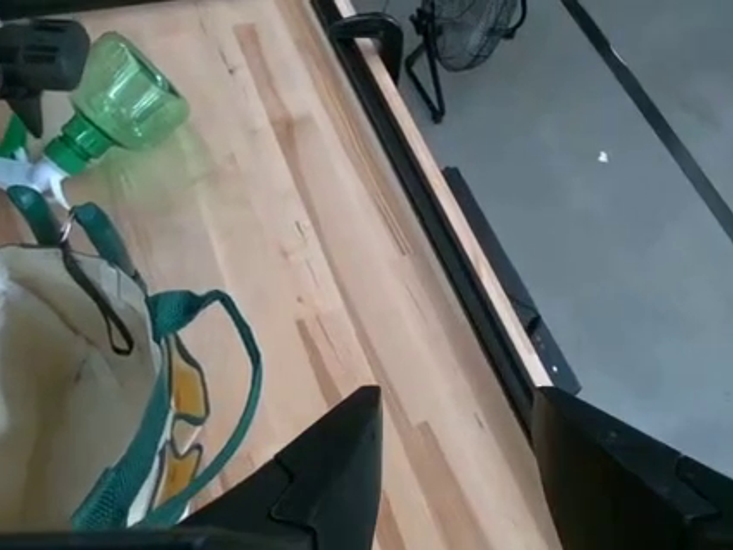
Query: What do the fingertips have to move, sideways, up/down and forward/back, to reach the bag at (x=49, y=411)?
Result: 26.6 cm left, 14.5 cm down and 24.1 cm forward, gripper frame.
